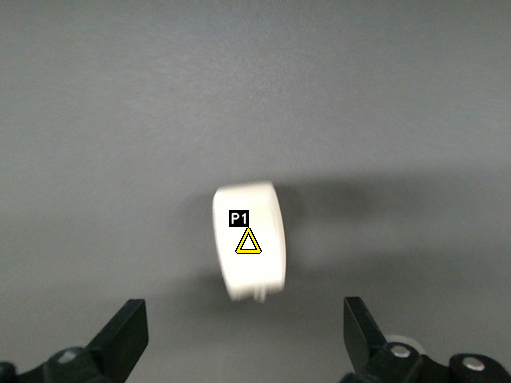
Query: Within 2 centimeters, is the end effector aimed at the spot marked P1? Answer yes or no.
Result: no
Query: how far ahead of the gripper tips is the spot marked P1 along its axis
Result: 2.0 centimeters from the fingertips.
